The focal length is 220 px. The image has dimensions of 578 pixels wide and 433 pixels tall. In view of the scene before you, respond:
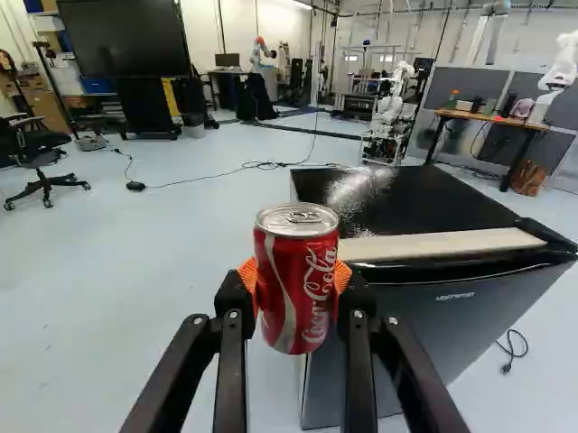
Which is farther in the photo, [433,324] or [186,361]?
[433,324]

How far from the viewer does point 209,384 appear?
80.7 centimetres

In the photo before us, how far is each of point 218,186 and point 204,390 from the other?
1853 mm

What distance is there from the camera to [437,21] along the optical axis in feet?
19.14

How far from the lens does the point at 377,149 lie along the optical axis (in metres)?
3.00

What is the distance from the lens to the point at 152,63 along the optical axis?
295.6 centimetres

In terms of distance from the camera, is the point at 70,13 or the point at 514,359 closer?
the point at 514,359

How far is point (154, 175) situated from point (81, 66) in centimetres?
218.2

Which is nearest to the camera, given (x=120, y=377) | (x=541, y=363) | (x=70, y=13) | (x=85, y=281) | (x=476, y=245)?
(x=476, y=245)

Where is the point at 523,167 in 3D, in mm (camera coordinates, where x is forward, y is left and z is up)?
(2515, -2659, 707)

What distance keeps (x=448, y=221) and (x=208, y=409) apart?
0.94m

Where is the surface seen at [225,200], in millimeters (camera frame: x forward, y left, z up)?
(2017, 681, 241)

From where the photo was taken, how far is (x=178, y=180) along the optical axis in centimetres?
233.9

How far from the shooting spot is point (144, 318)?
102.2cm

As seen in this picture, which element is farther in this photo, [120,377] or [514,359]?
[514,359]

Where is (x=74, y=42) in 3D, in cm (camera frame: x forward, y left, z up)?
(268.7, 298.0, 244.9)

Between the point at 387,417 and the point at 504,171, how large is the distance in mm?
3484

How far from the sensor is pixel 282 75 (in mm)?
7640

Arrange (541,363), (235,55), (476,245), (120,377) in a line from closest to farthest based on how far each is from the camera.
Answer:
(476,245)
(120,377)
(541,363)
(235,55)

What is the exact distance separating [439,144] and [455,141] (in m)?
0.20

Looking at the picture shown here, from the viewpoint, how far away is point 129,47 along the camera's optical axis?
2.81 metres

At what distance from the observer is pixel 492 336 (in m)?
0.49

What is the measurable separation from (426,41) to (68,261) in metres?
8.95
